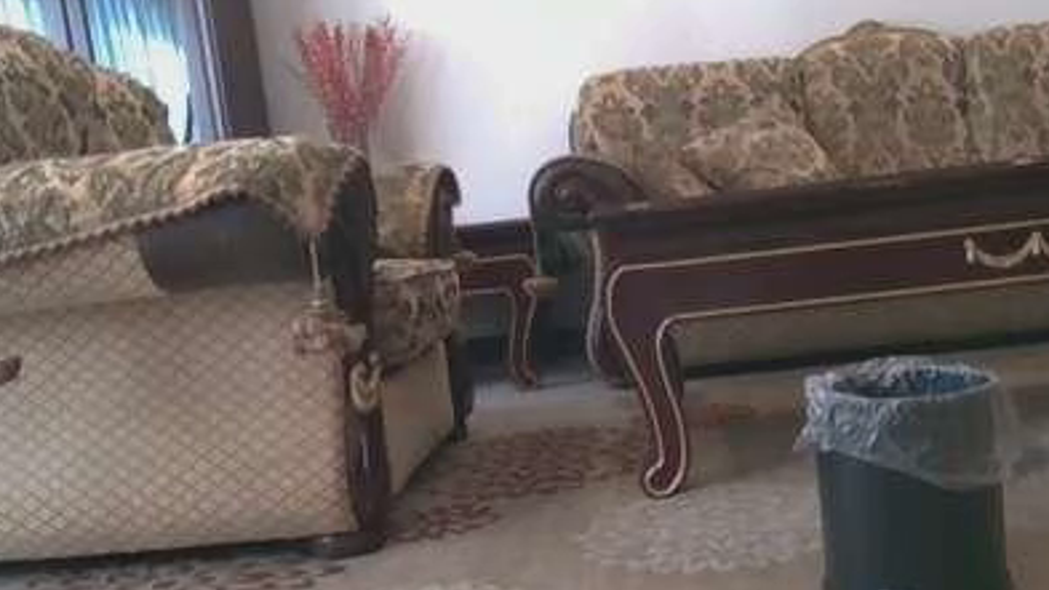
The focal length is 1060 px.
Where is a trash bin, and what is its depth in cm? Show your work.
Position in the image: (914, 439)
Endpoints: (822, 491), (1005, 476)
Size in pixels = sqrt((1005 - 822)^2 + (491 - 476)^2) = 184 px
Actual size ≈ 20.6 cm
Depth = focal length * actual size / size in pixels = 1060 * 20.6 / 184 = 118.7 cm
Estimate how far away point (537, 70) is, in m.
3.756
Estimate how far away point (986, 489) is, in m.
1.179
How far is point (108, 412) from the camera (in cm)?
165.1
